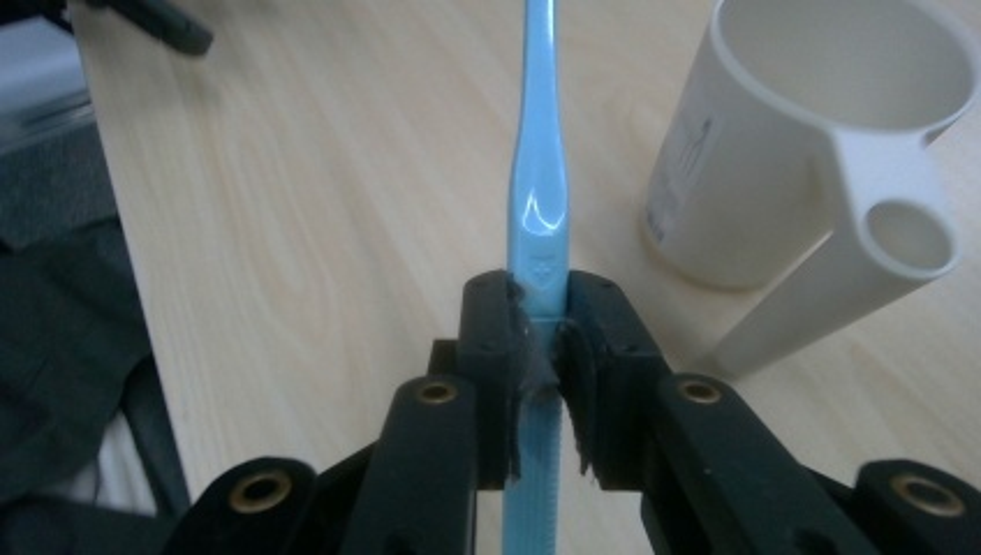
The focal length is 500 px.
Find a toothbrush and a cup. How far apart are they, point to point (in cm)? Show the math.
Toothbrush: at (537, 174), depth: about 9.3 cm
Cup: at (799, 149), depth: about 13.5 cm
Difference in the image plane: about 7.7 cm
Depth difference = 13.5 - 9.3 = 4.2 cm
Distance = sqrt(difference in the image plane^2 + depth difference^2) = sqrt(7.7^2 + 4.2^2) = 8.8 cm
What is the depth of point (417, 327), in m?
0.210
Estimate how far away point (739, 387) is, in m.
0.199
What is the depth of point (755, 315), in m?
0.162
